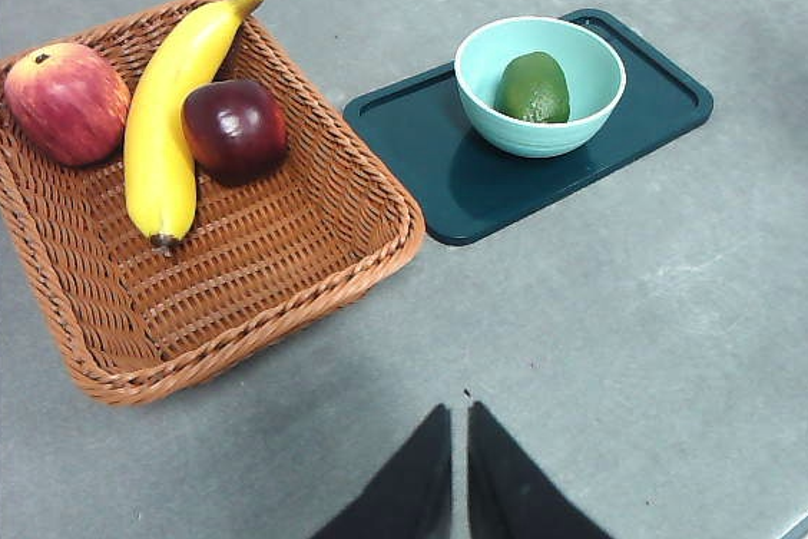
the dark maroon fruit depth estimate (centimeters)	41
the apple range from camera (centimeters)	40
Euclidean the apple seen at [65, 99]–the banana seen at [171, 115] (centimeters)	6
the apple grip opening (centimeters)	7
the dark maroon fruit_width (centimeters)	6
